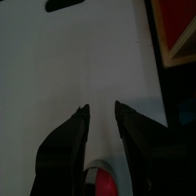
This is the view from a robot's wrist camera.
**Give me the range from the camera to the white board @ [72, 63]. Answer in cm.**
It's roughly 21.4 cm from the lens.

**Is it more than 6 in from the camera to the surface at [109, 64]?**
yes

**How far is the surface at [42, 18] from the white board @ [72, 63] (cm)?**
Roughly 8.9 cm in a straight line.

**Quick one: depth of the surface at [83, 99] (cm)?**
Depth: 20.6 cm.

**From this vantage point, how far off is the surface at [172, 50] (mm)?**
Depth: 182 mm.

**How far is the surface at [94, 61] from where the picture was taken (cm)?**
Around 21.0 cm.

